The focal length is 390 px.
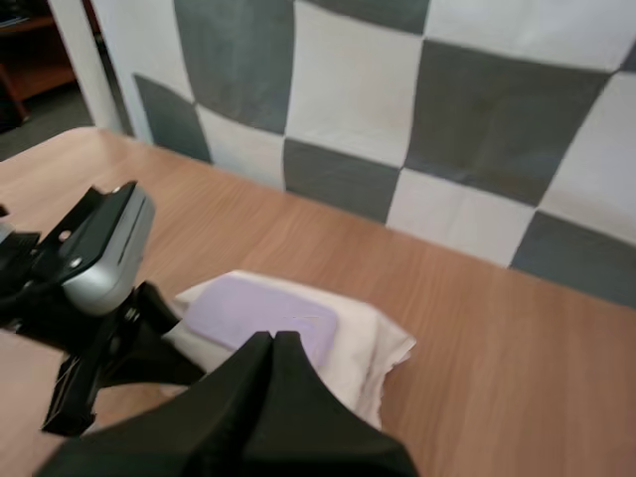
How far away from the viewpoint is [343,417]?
0.07 meters

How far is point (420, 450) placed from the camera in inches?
12.16

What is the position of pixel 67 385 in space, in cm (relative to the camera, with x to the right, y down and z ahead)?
(-14.7, 8.3, 22.2)

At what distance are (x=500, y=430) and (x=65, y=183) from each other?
59.9 centimetres

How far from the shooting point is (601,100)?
12.53 inches

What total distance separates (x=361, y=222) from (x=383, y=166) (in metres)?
0.08

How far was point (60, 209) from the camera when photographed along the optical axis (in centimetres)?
49.1

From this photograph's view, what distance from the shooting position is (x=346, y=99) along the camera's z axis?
0.44m

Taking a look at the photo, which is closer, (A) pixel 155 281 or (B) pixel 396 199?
(A) pixel 155 281

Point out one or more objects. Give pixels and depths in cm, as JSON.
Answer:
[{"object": "lid", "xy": [260, 312], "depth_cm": 30.6}]

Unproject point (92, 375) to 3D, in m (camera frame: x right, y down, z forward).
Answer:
(-0.135, 0.079, 0.227)

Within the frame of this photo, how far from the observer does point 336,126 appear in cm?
46.7

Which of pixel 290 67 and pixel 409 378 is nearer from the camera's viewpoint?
pixel 409 378

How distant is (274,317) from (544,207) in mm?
308

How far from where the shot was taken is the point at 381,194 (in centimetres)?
48.8

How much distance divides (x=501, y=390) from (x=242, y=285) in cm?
25.2

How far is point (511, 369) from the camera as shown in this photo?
1.199 ft

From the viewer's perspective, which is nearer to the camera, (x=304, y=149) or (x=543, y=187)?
(x=543, y=187)
